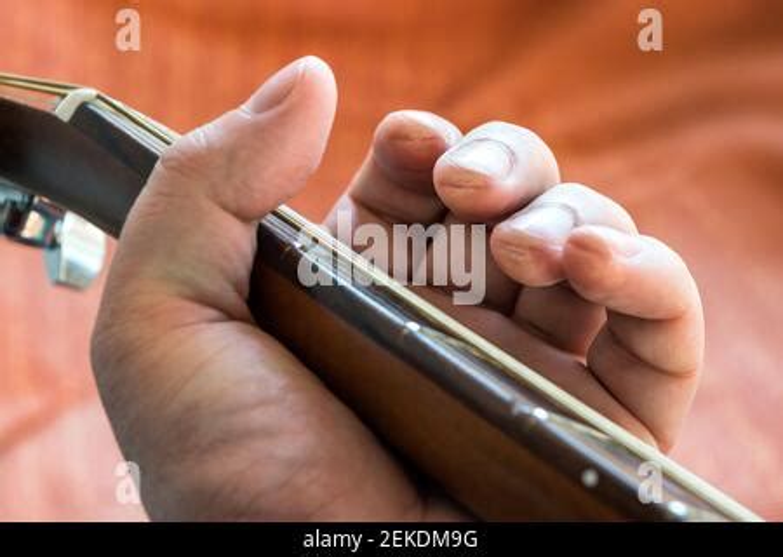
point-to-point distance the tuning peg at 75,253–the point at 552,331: 10.5 cm.
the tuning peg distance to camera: 27.6 cm.
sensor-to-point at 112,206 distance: 21.1 cm.
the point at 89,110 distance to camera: 21.1 cm.
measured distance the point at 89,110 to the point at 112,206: 1.5 cm.
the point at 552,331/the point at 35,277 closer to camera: The point at 552,331.
